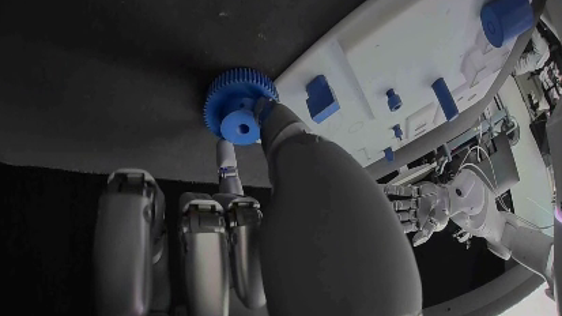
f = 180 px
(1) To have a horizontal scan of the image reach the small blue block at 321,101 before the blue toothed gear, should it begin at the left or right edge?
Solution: Right
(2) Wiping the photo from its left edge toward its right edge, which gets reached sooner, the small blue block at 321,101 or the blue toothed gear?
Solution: The blue toothed gear
